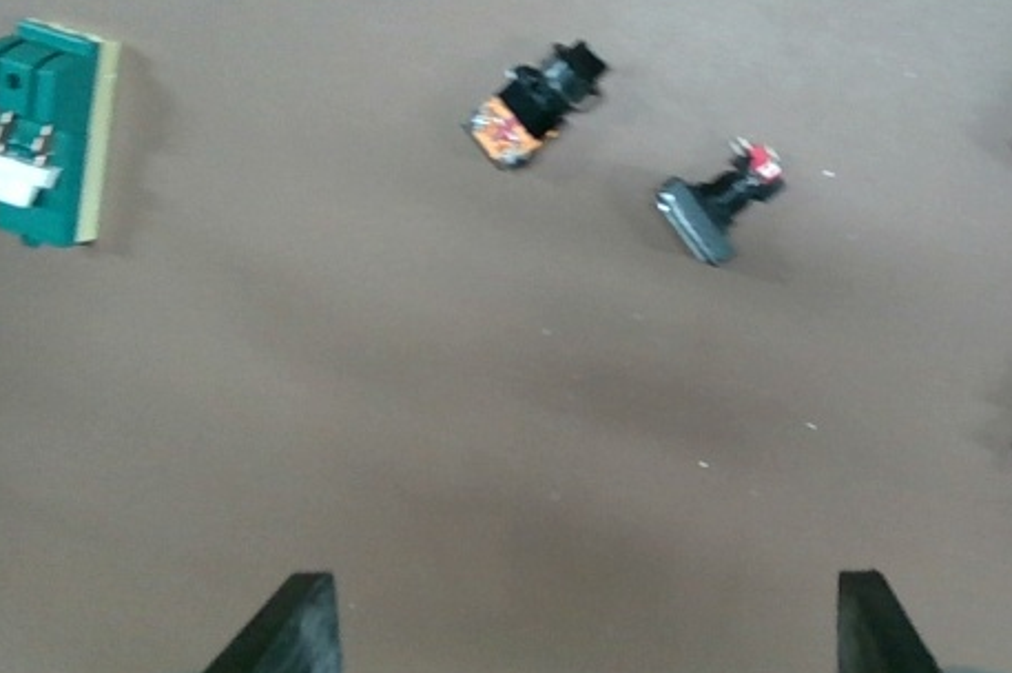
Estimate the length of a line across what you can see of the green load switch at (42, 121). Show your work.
True size ≈ 12.5 cm
Endpoints: (29, 244), (53, 24)
Size in the image = √((53 − 29)² + (244 − 24)²) = 221 px
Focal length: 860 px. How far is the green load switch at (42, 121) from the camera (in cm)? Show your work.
Depth = focal length × true size / size in the image = 860 × 12.5 / 221 = 48.6 cm
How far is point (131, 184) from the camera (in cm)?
50.4
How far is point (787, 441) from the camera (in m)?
0.502
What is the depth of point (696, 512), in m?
0.518
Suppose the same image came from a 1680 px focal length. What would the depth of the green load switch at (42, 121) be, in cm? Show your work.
Depth = focal length × true size / size in the image = 1680 × 12.5 / 221 = 95.0 cm
